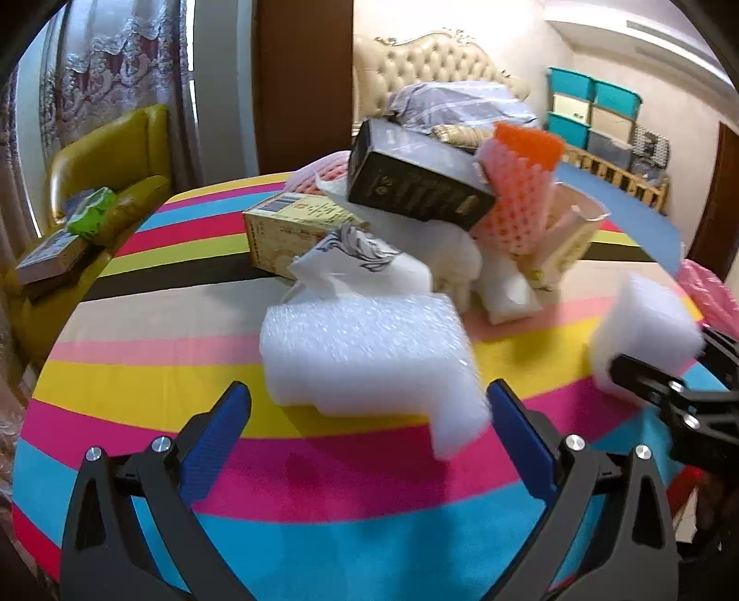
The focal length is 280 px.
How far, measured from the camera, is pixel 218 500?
0.099m

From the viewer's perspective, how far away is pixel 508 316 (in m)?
0.174

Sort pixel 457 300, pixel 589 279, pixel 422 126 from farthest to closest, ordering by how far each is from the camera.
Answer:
1. pixel 422 126
2. pixel 589 279
3. pixel 457 300

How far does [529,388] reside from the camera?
0.146 m

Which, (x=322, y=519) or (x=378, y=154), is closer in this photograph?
(x=322, y=519)

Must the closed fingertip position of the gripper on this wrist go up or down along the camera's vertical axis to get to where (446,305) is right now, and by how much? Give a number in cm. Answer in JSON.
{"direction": "up", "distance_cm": 3.4}

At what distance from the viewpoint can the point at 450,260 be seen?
164 mm

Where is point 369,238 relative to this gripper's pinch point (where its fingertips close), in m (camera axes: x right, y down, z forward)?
(0.001, -0.066, 0.004)

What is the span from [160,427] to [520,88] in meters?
3.390

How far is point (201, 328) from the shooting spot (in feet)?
0.591

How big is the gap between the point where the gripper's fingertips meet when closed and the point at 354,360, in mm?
29

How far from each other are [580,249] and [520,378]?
117 mm

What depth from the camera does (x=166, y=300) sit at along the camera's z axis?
203 mm

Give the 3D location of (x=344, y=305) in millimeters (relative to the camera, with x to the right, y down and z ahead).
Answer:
(-10, 0, 122)

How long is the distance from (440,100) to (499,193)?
1745 millimetres

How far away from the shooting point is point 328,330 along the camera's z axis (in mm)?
113

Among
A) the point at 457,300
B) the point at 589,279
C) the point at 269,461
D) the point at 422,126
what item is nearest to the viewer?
the point at 269,461

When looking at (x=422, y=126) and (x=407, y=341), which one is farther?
(x=422, y=126)

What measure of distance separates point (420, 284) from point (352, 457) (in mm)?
90

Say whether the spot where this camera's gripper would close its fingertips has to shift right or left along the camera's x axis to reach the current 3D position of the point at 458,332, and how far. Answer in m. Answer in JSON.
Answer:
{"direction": "right", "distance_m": 0.035}

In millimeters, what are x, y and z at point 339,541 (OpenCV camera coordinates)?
(-13, 103, 92)

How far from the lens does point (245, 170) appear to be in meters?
1.317

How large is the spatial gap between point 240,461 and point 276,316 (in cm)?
7.7

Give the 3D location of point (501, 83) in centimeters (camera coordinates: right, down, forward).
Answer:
(126.1, -209.9, 188.1)

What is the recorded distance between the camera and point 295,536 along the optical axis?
0.300ft

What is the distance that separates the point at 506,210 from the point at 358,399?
0.493 ft

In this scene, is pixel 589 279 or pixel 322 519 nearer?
pixel 322 519
